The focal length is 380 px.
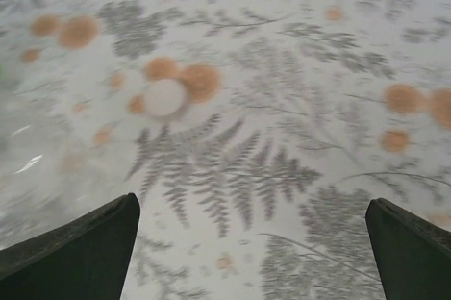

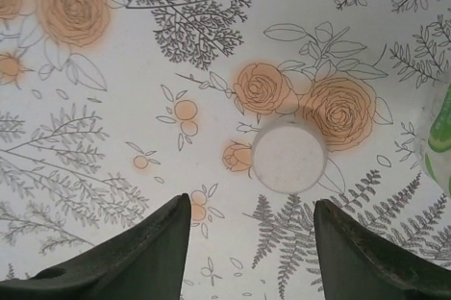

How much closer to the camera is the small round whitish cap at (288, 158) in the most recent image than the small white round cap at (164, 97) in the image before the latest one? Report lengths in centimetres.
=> 13.2 cm
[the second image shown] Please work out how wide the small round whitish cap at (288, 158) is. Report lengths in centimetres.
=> Around 3.8 cm
